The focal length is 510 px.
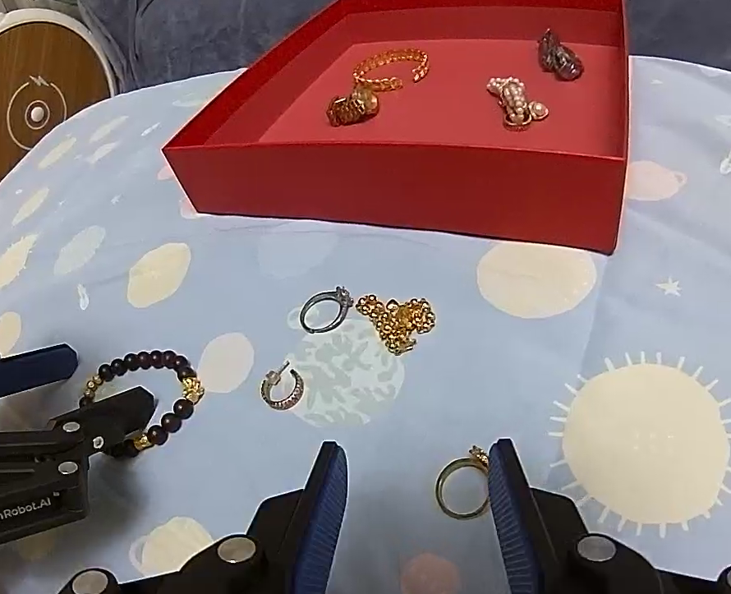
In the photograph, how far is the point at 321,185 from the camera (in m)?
0.242

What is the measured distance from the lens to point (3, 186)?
0.495 meters

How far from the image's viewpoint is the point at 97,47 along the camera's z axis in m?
1.025

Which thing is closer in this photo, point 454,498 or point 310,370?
point 454,498

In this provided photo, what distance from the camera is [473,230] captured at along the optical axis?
22.7cm

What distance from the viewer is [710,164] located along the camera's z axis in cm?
21.9

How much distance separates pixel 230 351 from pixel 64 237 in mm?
225

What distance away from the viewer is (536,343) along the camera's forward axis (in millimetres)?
185

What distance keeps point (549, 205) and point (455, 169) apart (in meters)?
0.042

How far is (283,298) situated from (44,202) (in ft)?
1.080

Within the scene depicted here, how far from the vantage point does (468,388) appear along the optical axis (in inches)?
7.11

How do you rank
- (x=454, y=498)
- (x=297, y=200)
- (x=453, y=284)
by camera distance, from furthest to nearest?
(x=297, y=200) → (x=453, y=284) → (x=454, y=498)

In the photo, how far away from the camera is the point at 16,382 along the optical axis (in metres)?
0.211

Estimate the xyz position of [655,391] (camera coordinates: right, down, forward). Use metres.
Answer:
(0.104, 0.033, 0.158)

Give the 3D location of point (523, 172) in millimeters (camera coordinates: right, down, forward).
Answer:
(62, -50, 190)

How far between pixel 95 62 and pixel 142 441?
1209mm

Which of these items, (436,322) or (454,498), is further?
(436,322)

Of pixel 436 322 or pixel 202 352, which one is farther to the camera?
pixel 202 352

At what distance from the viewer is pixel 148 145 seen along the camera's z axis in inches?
15.76

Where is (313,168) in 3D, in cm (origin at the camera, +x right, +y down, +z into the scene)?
(-2.5, -6.1, 23.5)

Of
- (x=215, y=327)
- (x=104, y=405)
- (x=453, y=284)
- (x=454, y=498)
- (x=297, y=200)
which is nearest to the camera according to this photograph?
(x=454, y=498)

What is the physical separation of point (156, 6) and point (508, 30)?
101.6 cm

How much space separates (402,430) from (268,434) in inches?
2.10
